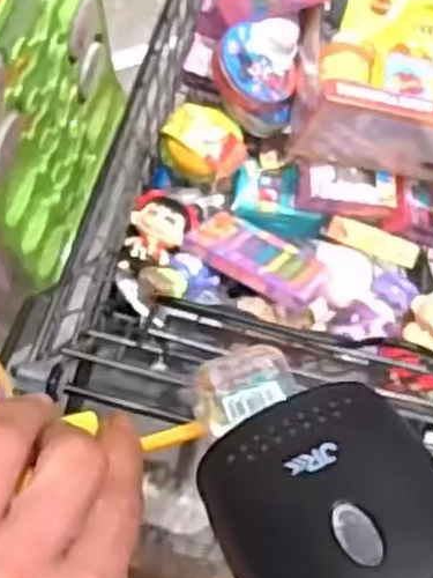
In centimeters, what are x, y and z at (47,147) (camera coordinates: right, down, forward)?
(-20.5, -17.2, 103.9)

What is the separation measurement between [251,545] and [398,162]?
74.0cm

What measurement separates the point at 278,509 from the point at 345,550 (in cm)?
2.3

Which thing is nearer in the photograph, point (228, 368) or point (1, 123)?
point (228, 368)

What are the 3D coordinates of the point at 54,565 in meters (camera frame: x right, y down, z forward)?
(-0.049, 0.083, 0.260)

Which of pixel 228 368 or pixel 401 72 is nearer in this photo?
pixel 228 368

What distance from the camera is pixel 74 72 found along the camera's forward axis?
104.7cm

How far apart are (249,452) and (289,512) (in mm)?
21

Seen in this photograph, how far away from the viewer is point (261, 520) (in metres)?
0.247

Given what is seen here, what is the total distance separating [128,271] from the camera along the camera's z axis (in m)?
0.921

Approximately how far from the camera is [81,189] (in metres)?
1.230

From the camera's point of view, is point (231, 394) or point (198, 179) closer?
point (231, 394)

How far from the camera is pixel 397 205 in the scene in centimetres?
94.0

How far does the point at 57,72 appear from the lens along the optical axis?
97.5 centimetres

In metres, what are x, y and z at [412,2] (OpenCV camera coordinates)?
(0.195, -0.287, 0.895)

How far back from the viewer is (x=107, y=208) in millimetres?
1251

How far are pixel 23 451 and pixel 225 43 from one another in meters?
0.685

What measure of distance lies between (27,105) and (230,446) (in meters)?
0.708

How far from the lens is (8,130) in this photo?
86.0cm

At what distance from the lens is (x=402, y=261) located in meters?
0.932

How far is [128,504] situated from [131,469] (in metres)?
0.015
